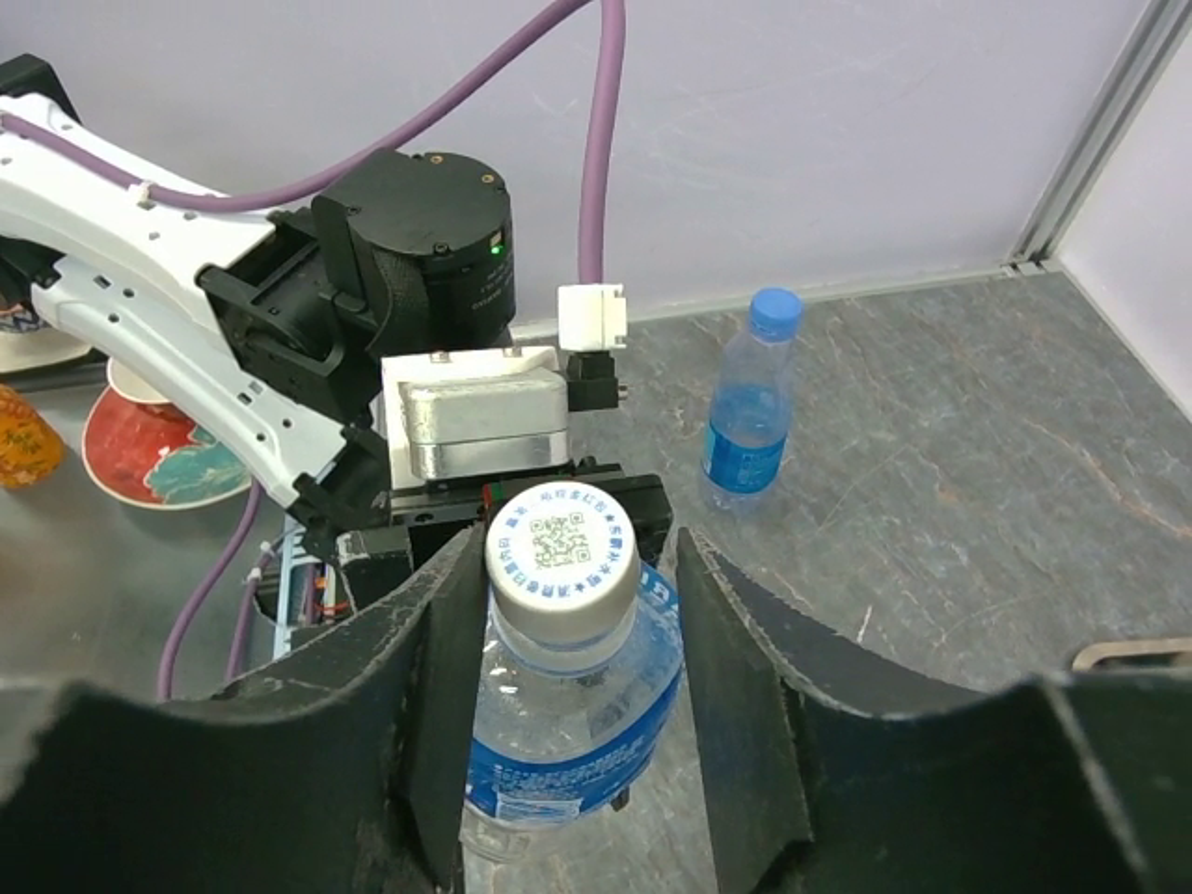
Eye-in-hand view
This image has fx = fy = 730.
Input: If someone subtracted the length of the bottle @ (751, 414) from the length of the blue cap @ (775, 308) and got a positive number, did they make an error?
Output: yes
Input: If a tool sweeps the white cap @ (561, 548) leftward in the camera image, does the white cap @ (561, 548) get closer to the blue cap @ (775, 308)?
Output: no
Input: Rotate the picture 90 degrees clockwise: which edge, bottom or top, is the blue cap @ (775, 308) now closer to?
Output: bottom
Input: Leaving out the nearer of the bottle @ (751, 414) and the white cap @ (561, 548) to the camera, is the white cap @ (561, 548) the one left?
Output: no
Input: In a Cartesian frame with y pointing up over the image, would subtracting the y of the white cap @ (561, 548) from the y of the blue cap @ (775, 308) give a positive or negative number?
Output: positive
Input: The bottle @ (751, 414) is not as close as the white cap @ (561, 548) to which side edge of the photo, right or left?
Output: left
